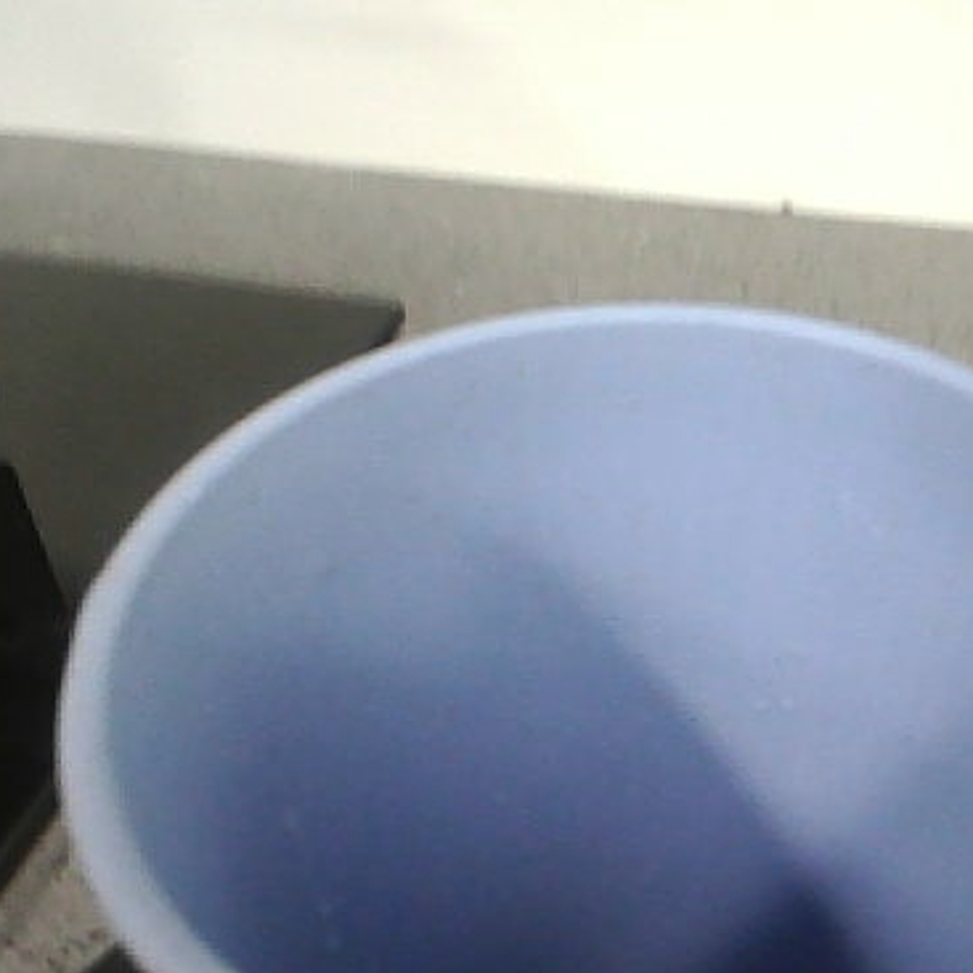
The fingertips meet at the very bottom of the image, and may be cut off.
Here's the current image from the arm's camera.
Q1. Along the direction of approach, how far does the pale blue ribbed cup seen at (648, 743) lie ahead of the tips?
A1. 27 millimetres

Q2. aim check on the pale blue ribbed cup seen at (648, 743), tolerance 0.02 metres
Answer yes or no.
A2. yes

